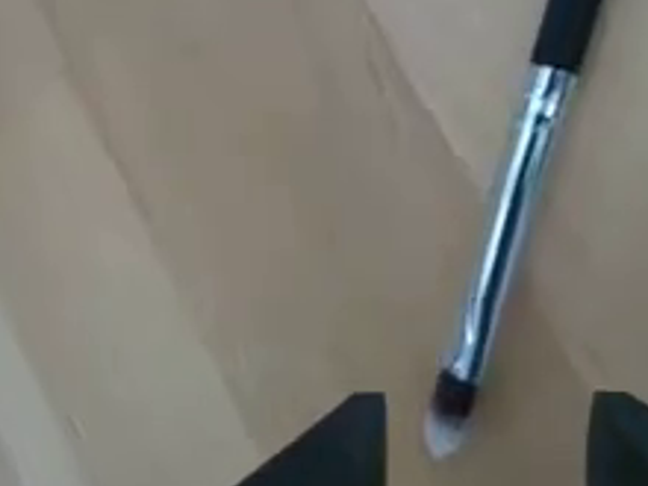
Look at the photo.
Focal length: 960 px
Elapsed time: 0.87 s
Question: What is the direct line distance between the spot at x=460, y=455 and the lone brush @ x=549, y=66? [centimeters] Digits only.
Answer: 6

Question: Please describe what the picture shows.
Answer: The picture shows a slender brush with a black handle, a shiny metal section and a white-tipped head lying on a light brown wooden surface, with dark gripper jaws at the bottom edge.

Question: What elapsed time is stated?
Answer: 0.87 s

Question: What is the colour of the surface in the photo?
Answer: The surface is light brown.

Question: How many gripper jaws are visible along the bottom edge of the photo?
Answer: Two gripper jaws are visible.

